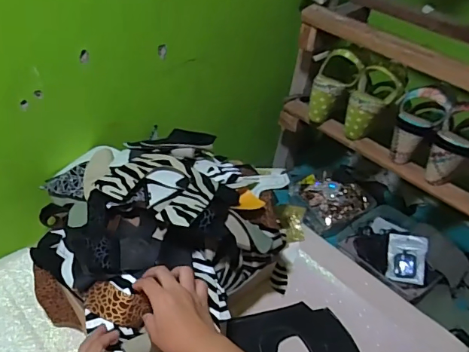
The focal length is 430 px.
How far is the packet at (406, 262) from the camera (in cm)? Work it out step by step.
Edge pixels: (409, 234), (404, 283)
True span ≈ 10.1 cm
Span in pixels = √((409 − 404)² + (283 − 234)²) = 49 px
Depth = focal length × true span ÷ span in pixels = 430 × 10.1 ÷ 49 = 88.6 cm
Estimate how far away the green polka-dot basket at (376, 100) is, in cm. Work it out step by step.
Edge pixels: (396, 74), (344, 134)
True span ≈ 15.2 cm
Span in pixels = √((396 − 344)² + (134 − 74)²) = 79 px
Depth = focal length × true span ÷ span in pixels = 430 × 15.2 ÷ 79 = 82.7 cm
